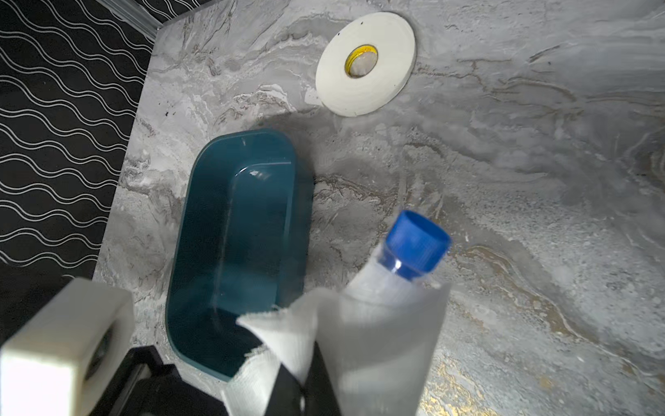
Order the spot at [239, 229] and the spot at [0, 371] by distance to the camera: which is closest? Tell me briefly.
The spot at [0, 371], I think.

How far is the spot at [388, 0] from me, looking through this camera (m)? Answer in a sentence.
It's 0.342 meters away.

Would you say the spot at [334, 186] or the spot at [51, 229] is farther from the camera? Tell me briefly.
The spot at [51, 229], by depth.

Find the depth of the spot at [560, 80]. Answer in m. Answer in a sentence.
It's 0.252 meters away.

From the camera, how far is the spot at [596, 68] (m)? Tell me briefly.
0.243 meters from the camera.

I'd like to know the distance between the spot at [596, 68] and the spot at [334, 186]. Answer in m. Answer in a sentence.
They're about 0.241 meters apart.

